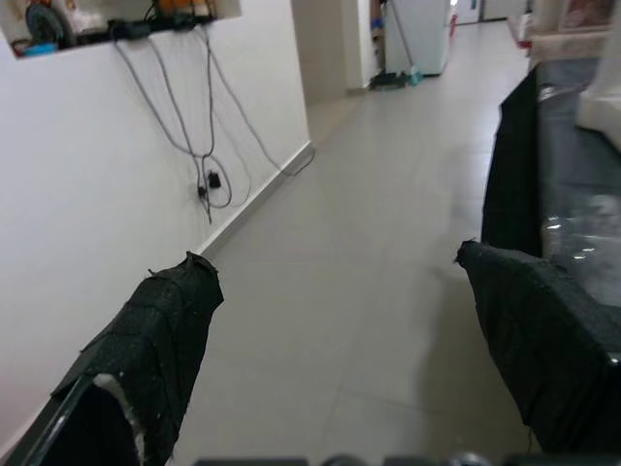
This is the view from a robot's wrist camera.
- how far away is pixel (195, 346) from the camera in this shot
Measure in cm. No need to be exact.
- Depth: 9 cm.
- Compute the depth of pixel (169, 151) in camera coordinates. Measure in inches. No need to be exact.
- About 47 in.
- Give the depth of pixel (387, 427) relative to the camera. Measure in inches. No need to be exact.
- About 32 in from the camera.
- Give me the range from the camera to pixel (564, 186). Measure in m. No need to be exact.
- Approximately 0.33 m.
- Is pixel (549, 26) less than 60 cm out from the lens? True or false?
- False.
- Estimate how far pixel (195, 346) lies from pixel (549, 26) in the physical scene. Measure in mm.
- Roughly 1094 mm.
